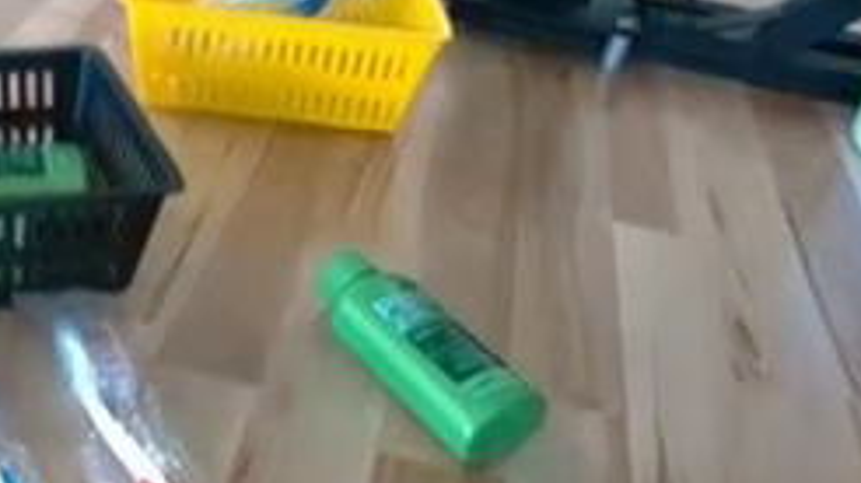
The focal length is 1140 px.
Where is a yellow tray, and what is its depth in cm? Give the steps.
Pixel: (334, 68)
Edge pixels: (126, 8), (442, 45)
Size in the image = √((442 - 126)² + (45 - 8)²) = 318 px
Real size ≈ 14.4 cm
Depth = focal length × real size / size in the image = 1140 × 14.4 / 318 = 51.6 cm
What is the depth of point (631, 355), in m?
0.446
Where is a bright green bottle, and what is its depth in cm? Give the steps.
Pixel: (421, 351)
Edge pixels: (388, 388), (452, 324)
Size in the image = √((452 - 388)² + (388 - 324)²) = 91 px
Real size ≈ 3.2 cm
Depth = focal length × real size / size in the image = 1140 × 3.2 / 91 = 40.1 cm
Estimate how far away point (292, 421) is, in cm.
38.8
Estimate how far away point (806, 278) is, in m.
0.512
